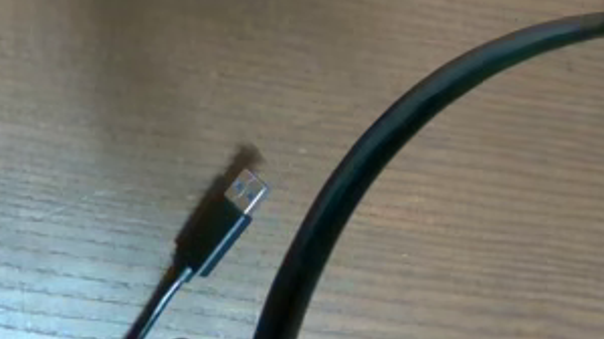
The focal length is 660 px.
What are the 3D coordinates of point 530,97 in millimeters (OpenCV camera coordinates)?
(90, -29, 271)

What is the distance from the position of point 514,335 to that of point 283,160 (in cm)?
12.0

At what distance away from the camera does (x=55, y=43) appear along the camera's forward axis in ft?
0.713

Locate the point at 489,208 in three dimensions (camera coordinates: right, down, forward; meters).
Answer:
(0.073, 0.015, 0.270)

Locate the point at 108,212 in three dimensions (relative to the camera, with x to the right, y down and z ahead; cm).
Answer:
(-6.9, 1.5, 22.7)

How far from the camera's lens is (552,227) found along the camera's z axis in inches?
10.96

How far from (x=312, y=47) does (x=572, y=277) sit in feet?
0.473

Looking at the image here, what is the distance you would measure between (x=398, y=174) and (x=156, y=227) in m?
0.094

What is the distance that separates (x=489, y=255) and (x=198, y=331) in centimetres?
11.9

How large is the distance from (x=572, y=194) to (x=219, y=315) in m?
0.152

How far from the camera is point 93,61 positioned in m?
0.222

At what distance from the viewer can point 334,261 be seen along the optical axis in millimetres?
253

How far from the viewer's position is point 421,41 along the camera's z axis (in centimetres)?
25.6

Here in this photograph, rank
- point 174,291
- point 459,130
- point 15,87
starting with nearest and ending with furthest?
point 15,87, point 174,291, point 459,130

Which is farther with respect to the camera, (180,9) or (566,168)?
(566,168)

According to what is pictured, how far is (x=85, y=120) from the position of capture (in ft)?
0.729

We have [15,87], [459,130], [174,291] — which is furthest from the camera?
[459,130]

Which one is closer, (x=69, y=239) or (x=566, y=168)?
(x=69, y=239)

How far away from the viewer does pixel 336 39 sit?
247 mm

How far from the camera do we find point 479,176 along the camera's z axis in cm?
26.7

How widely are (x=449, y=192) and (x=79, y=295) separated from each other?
14.5 centimetres

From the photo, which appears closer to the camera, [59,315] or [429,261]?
[59,315]

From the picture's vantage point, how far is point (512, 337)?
277 millimetres
